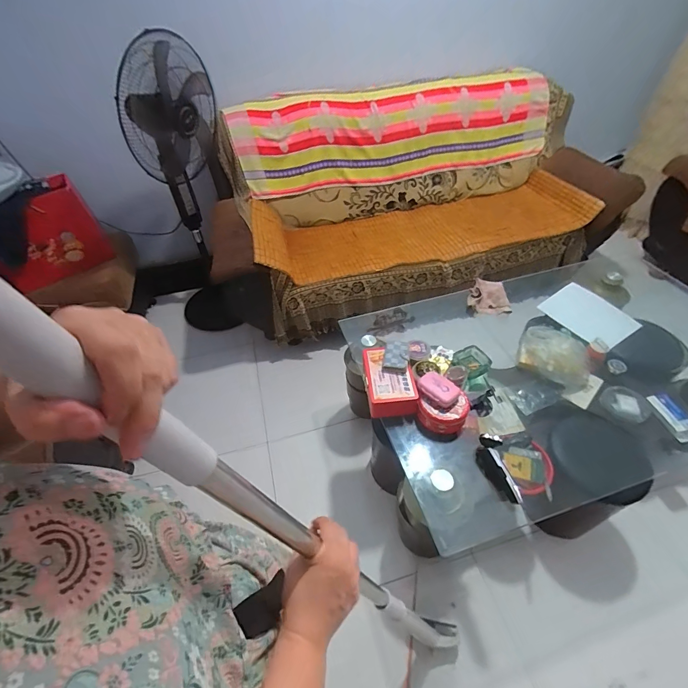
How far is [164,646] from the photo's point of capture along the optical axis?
21.7 centimetres

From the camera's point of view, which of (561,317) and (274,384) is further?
(274,384)

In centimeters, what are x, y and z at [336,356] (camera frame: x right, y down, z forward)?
(-3.6, 6.0, 174.3)

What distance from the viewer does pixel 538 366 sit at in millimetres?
1248

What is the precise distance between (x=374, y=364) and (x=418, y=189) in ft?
4.043

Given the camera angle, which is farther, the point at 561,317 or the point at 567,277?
the point at 567,277

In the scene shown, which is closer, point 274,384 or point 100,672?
point 100,672

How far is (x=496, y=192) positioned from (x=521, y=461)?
5.105 ft

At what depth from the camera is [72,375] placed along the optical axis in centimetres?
17.5

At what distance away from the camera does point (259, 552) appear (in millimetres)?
586

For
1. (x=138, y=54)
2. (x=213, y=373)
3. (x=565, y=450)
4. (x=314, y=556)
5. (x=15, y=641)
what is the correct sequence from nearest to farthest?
(x=15, y=641) < (x=314, y=556) < (x=565, y=450) < (x=138, y=54) < (x=213, y=373)

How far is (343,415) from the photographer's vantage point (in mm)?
1514

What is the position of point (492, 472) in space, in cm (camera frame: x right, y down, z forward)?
(42.6, 36.8, 101.6)

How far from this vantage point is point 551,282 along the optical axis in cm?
179.2

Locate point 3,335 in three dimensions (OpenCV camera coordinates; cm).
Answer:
(-14.7, -0.4, 15.3)

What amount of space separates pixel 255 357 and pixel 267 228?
0.644m

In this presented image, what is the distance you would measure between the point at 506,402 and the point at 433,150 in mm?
1333

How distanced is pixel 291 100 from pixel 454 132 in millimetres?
824

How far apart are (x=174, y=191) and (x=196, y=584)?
152.2 centimetres

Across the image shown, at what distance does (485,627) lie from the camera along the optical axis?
40.75 inches

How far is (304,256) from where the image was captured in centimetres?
167.5

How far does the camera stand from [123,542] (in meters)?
0.238

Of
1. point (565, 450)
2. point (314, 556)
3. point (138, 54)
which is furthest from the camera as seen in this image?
point (138, 54)
